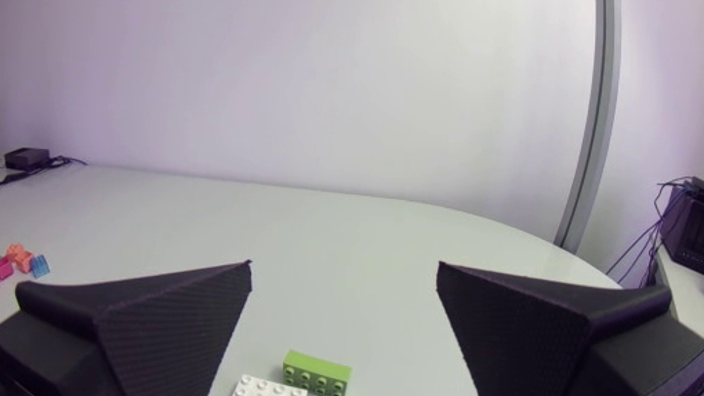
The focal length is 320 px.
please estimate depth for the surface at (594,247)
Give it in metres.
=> I'd estimate 0.909 m.
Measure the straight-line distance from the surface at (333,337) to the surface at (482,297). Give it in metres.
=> Straight line: 0.292 m.
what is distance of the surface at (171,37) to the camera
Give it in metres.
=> Depth: 0.670 m.
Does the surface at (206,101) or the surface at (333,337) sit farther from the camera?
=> Farther: the surface at (206,101)
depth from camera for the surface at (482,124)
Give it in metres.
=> Estimated at 0.757 m.
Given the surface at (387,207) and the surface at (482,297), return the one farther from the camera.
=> Looks like the surface at (387,207).
